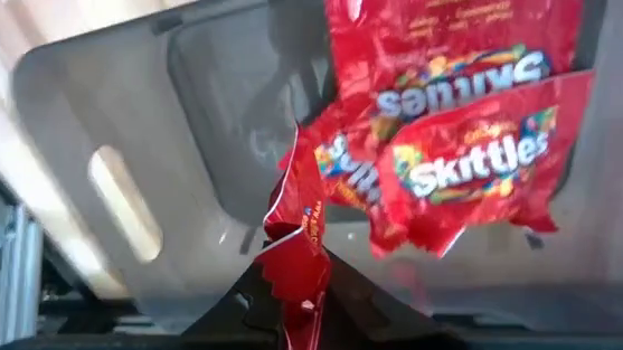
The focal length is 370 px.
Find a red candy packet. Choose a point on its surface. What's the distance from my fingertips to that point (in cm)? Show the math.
Where the fingertips would meet: at (300, 261), depth ≈ 10.9 cm
Red candy packet: at (472, 162), depth ≈ 13.5 cm
Ahead = object depth - fingertip depth = 13.5 - 10.9 = 2.6 cm
Right of the fingertips ≈ 6.7 cm
Down from the fingertips ≈ -3.2 cm
Total distance = √(ahead² + right² + down²) = √(2.6² + 6.7² + (-3.2)²) = 7.9 cm
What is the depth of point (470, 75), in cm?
13.1
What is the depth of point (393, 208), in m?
0.148
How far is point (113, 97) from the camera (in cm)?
20.0
